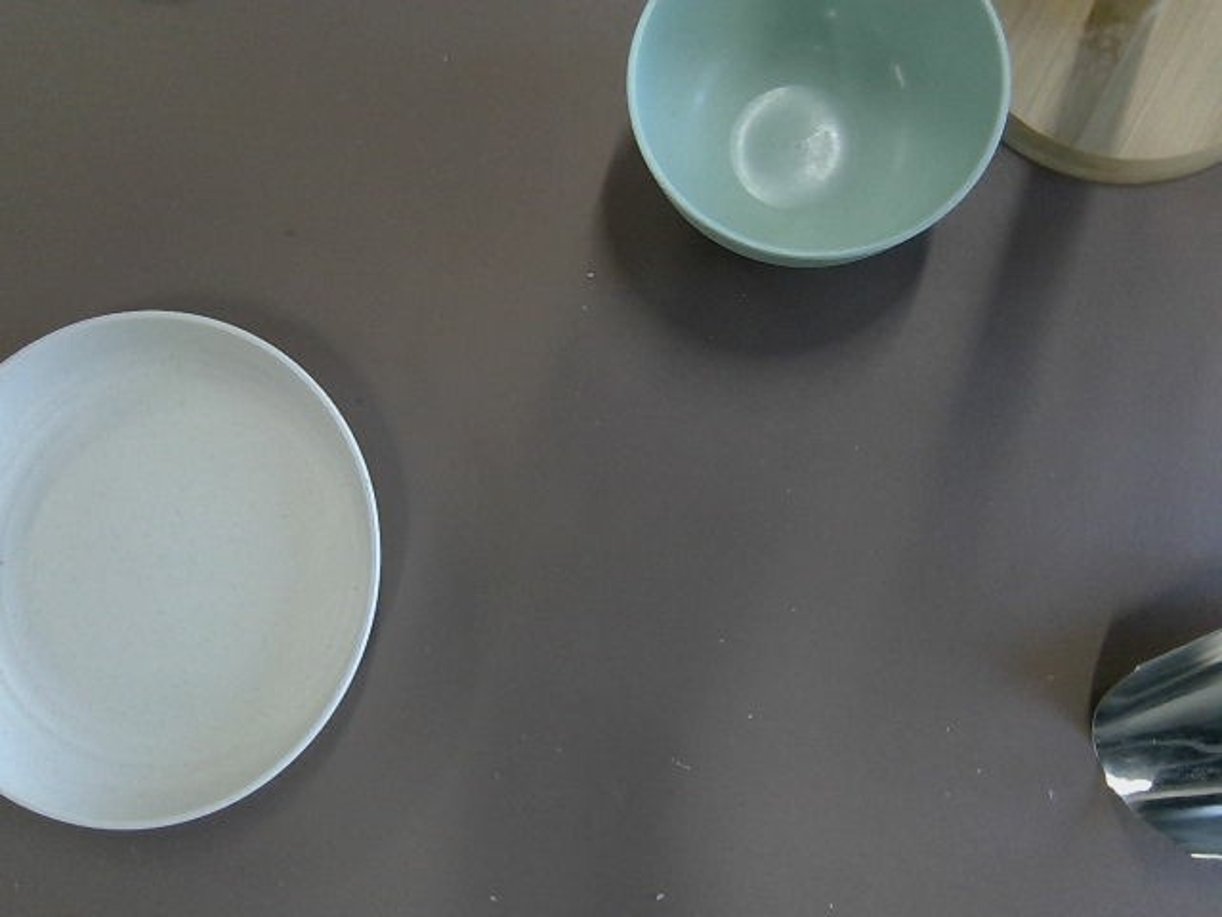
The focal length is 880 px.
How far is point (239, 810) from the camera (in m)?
0.35
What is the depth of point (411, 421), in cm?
36.8
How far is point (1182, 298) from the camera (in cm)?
35.2
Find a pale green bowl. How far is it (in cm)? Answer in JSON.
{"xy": [812, 132], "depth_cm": 36.2}
